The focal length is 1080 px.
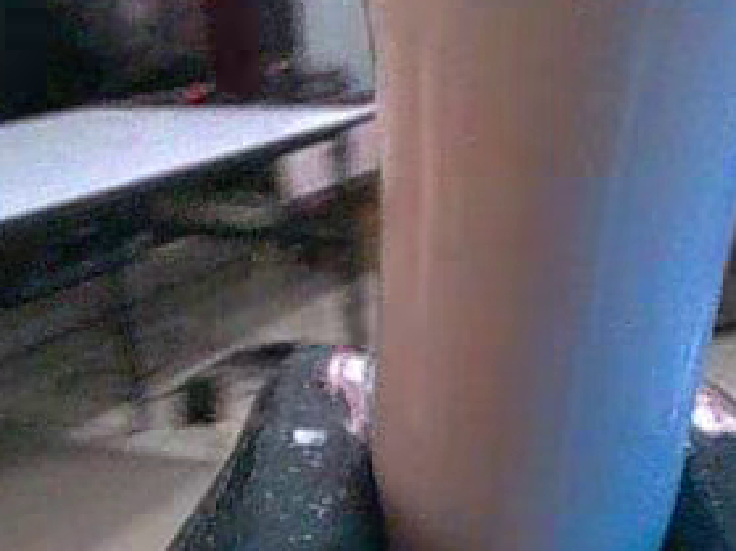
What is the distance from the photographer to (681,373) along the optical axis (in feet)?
0.200

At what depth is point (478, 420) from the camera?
61mm

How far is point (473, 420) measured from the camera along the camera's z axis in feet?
0.199

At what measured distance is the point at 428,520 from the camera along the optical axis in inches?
2.57

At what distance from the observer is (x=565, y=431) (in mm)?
60

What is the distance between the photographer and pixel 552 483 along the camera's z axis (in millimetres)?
61

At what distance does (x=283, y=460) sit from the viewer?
70mm

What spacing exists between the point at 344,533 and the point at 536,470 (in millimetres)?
12

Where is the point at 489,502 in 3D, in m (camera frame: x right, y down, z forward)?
(0.007, 0.013, 0.063)

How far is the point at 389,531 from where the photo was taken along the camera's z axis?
0.224ft

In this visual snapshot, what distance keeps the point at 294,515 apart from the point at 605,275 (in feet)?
0.079

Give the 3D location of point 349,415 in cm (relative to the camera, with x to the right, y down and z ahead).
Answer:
(-0.1, 0.9, 7.3)

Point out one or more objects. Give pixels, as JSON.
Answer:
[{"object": "broom handle", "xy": [597, 143]}]
